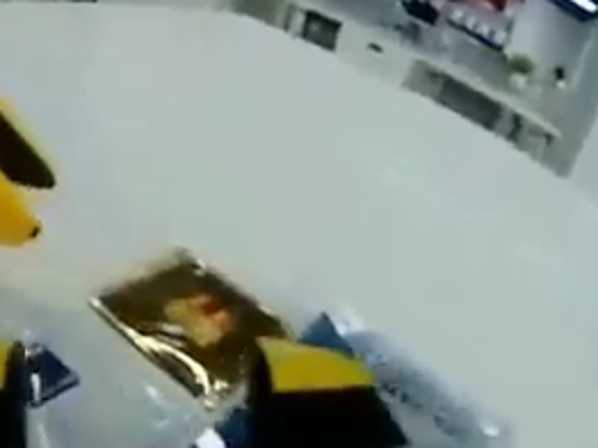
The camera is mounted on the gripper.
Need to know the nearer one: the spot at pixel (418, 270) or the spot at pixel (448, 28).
The spot at pixel (418, 270)
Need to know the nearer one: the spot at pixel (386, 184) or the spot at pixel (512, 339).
The spot at pixel (512, 339)
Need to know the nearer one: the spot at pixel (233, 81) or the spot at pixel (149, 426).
The spot at pixel (149, 426)
